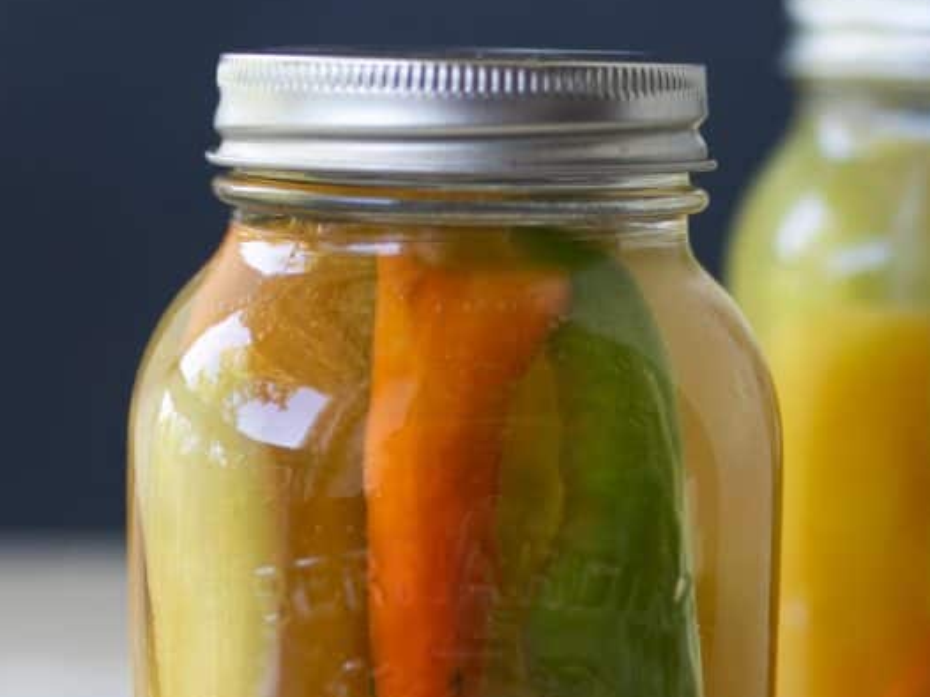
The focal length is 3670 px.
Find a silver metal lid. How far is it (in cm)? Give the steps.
Position in the image: (462, 117)
Edge pixels: (214, 117), (701, 121)
Apparent span = √((701 - 214)² + (121 - 117)²) = 487 px
Actual span ≈ 7.0 cm
Depth = focal length × actual span / apparent span = 3670 × 7.0 / 487 = 52.8 cm
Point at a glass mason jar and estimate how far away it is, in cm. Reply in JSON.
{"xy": [449, 696], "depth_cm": 53.0}
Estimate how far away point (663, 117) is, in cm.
54.4
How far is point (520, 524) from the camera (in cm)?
52.7
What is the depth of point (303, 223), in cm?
55.1
